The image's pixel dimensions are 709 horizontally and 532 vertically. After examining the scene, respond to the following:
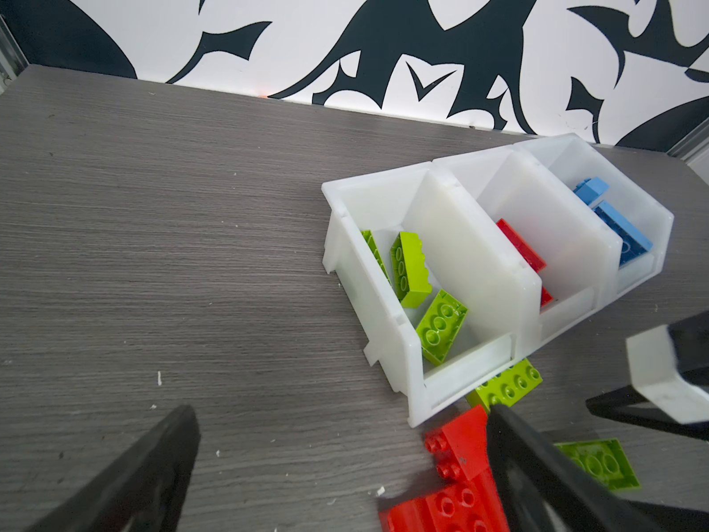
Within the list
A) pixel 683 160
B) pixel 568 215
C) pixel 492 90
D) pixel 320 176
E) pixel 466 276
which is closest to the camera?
pixel 466 276

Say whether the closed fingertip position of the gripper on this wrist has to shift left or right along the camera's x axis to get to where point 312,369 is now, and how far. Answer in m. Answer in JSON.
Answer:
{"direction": "left", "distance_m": 0.029}

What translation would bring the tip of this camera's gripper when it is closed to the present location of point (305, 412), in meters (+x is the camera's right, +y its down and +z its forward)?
(-0.032, 0.058, 0.135)

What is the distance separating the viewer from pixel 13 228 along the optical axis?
0.817 ft

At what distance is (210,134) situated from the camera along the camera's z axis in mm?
367

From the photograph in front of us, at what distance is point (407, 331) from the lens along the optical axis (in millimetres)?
196

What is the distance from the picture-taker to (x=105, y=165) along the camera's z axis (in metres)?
0.31

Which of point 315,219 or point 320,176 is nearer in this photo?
point 315,219

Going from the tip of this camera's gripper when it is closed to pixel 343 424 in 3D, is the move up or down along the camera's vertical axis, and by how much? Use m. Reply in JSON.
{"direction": "down", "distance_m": 0.066}

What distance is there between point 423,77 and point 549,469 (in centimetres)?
53.3

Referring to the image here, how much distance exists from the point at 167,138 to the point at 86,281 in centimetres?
19.0

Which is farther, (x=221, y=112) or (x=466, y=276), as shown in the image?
(x=221, y=112)

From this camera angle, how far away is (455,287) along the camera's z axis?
301 millimetres

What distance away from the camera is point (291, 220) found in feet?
1.06

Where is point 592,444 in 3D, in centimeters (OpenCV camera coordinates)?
(19.2, 13.5, 25.7)

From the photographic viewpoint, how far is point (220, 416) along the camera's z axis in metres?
0.22

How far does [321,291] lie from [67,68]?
498 millimetres

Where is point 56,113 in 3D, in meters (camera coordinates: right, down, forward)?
(-0.355, -0.169, 0.327)

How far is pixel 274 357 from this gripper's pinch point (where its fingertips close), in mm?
163

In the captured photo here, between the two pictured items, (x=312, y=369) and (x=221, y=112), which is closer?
(x=312, y=369)

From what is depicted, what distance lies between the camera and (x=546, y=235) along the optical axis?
0.34 metres

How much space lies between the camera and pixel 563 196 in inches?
12.38

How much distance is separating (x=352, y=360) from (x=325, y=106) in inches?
16.02

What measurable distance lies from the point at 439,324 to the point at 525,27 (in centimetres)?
45.4

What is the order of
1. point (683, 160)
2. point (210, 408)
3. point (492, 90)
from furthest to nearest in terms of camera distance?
point (683, 160) > point (492, 90) > point (210, 408)

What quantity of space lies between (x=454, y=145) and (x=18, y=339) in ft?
1.75

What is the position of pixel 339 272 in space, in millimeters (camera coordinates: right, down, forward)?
(-15, 5, 289)
